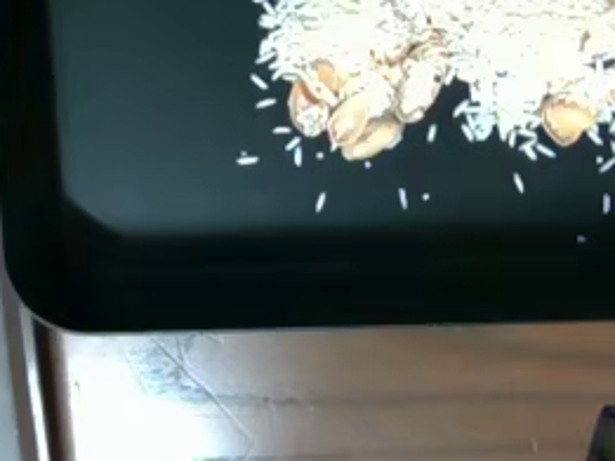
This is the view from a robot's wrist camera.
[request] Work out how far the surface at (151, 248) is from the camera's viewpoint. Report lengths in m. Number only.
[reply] 0.267
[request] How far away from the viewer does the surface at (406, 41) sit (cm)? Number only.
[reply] 25.8
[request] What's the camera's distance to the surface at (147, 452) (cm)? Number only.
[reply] 28.3
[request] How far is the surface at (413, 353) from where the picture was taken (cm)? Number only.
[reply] 28.4
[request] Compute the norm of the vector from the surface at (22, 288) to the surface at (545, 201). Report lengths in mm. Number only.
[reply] 176
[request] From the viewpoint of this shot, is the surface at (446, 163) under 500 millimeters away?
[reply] yep
